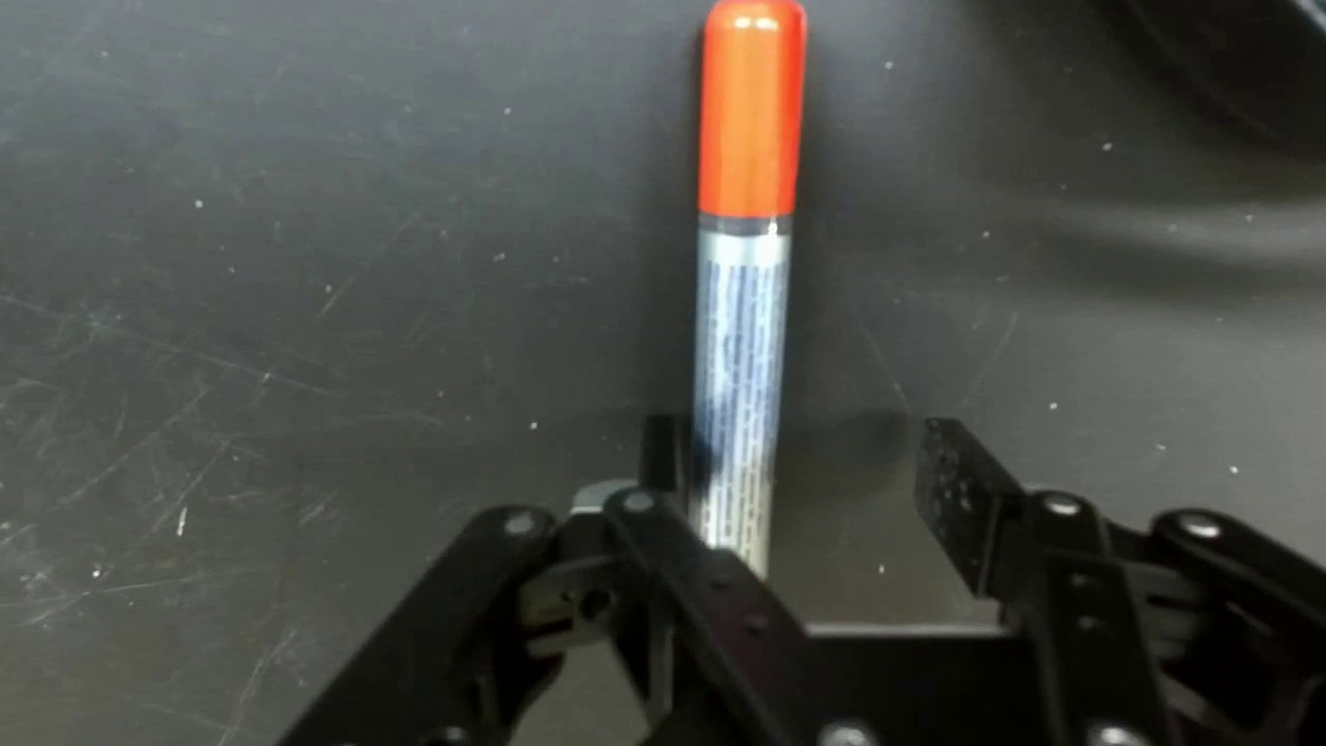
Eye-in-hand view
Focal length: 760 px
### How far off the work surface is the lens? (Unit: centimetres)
15.6 centimeters.

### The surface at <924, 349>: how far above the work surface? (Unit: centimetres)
0.0 centimeters.

